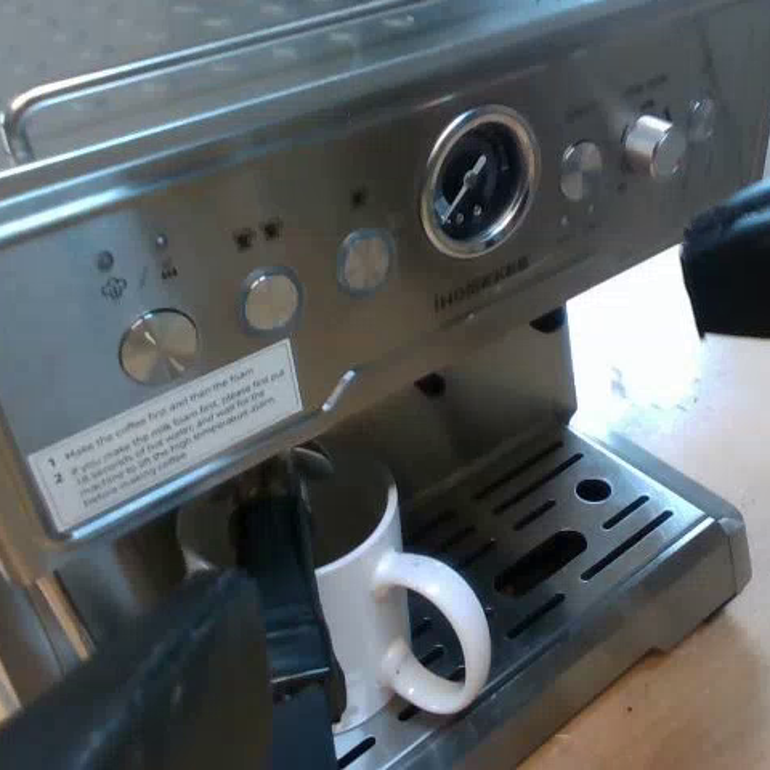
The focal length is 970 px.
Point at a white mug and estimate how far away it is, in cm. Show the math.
Pixel: (368, 603)
Edge pixels: (386, 471), (414, 704)
Size in pixels = sqrt((414 - 386)^2 + (704 - 471)^2) = 235 px
Physical size ≈ 9.4 cm
Distance = focal length * physical size / size in pixels = 970 * 9.4 / 235 = 38.8 cm
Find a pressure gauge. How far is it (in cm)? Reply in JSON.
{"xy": [475, 180], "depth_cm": 28.3}
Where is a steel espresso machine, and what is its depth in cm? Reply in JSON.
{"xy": [312, 177], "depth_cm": 23.9}
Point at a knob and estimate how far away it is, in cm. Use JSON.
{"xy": [652, 145], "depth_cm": 31.6}
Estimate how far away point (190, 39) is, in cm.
24.5
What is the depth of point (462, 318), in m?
0.30
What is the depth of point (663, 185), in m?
0.34
